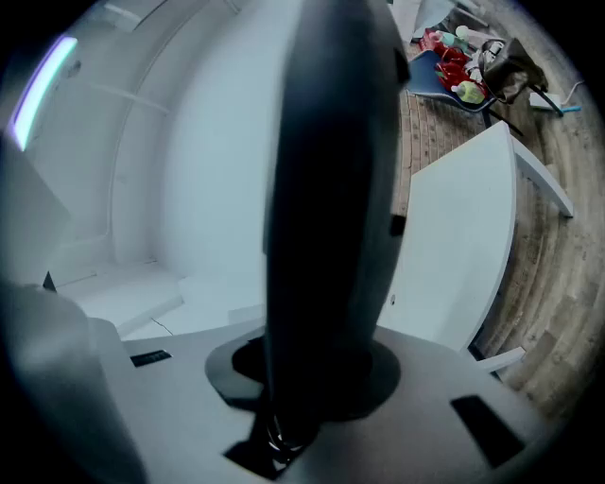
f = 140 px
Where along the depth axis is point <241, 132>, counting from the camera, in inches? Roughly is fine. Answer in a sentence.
The scene depth at point <241, 132> is 37 inches.
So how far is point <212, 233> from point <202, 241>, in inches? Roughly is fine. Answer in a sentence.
Point <212, 233> and point <202, 241> are 5 inches apart.
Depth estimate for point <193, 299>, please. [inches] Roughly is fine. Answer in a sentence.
The image puts point <193, 299> at a depth of 45 inches.
